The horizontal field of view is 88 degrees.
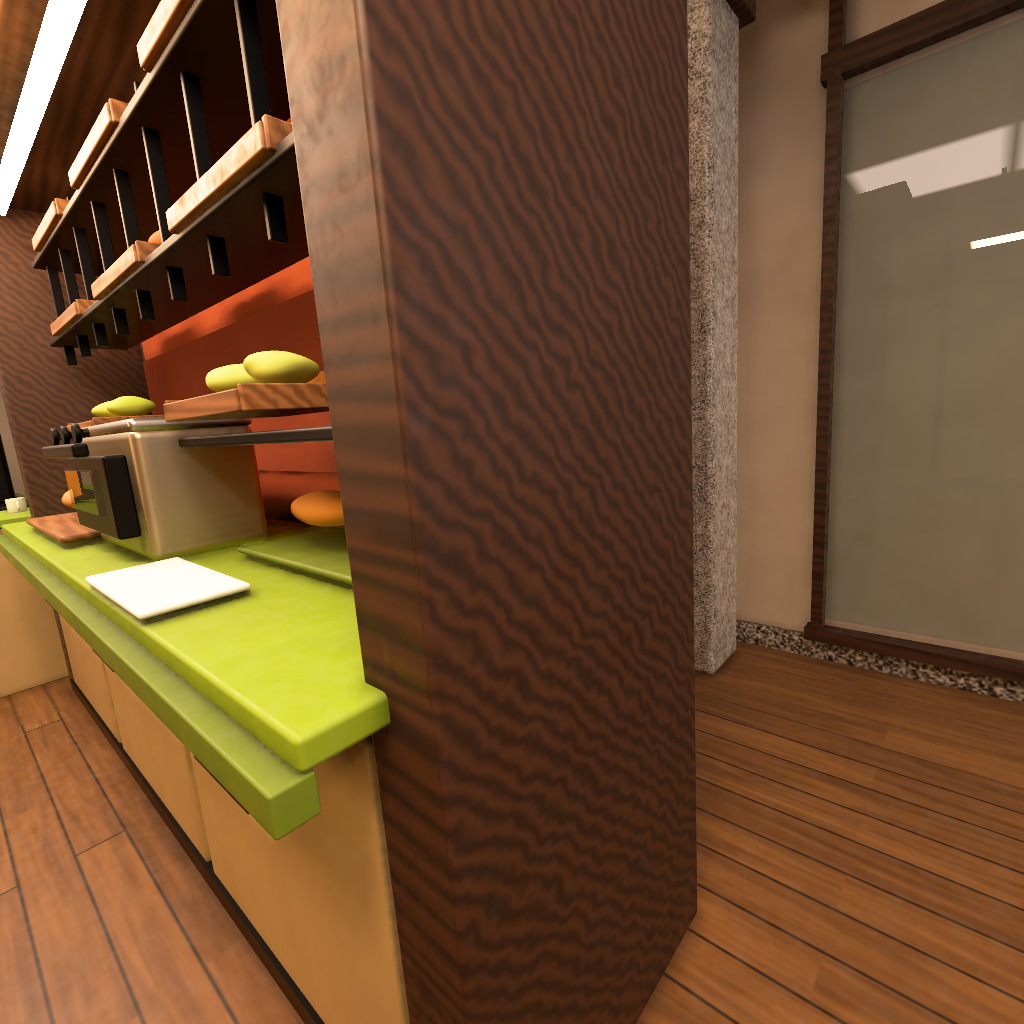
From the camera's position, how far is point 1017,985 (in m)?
1.178

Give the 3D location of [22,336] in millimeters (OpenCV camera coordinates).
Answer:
(-2484, -890, 2679)

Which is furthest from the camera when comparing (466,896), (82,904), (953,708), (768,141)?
(768,141)

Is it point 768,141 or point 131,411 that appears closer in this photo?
point 131,411

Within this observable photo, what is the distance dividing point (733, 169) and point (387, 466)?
2548mm

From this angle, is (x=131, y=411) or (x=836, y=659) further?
(x=836, y=659)

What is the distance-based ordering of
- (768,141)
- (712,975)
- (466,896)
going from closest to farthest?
(466,896)
(712,975)
(768,141)

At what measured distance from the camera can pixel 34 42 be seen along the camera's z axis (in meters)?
1.570

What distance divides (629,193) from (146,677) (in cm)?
119.7

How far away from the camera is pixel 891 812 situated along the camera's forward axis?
5.527ft

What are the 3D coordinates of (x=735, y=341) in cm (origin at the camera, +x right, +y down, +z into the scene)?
(106.5, -81.2, 251.5)

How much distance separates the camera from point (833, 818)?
1678 millimetres

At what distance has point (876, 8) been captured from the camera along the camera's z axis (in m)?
2.127

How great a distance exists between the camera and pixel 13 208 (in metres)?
2.625

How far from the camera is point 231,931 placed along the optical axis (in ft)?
4.736

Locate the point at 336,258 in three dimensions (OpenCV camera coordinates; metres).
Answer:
(-0.204, -0.295, 0.615)

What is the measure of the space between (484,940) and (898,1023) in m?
1.055

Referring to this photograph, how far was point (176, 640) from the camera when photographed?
0.963 metres

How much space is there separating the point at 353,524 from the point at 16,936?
1.833 meters

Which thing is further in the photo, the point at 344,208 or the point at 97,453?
the point at 97,453

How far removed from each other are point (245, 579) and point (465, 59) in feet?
3.874

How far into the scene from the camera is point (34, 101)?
175.8cm

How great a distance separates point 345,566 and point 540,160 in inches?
36.22
